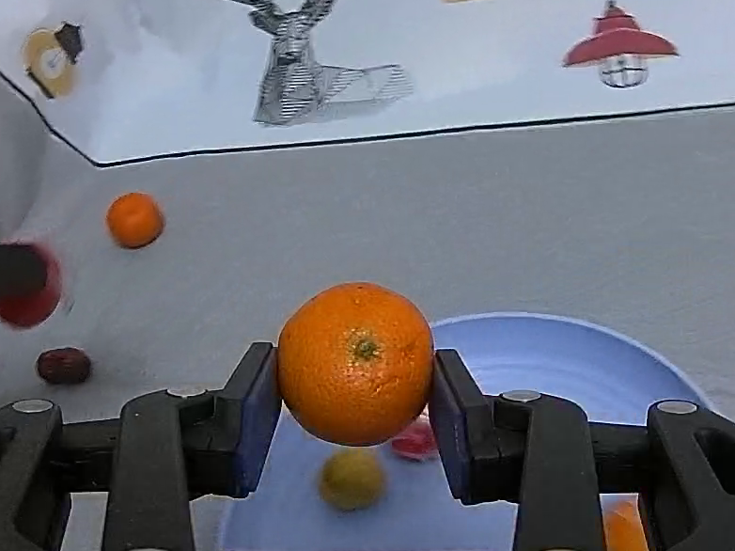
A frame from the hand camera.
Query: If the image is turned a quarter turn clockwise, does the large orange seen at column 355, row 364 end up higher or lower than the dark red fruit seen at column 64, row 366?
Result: lower
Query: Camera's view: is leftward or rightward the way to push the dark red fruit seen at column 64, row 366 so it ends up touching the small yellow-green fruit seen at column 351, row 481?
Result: rightward
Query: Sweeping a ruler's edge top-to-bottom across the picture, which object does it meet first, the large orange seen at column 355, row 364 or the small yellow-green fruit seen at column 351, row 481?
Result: the large orange
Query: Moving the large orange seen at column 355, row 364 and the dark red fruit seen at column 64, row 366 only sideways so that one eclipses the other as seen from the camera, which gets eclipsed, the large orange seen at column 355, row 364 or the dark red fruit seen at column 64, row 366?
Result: the dark red fruit
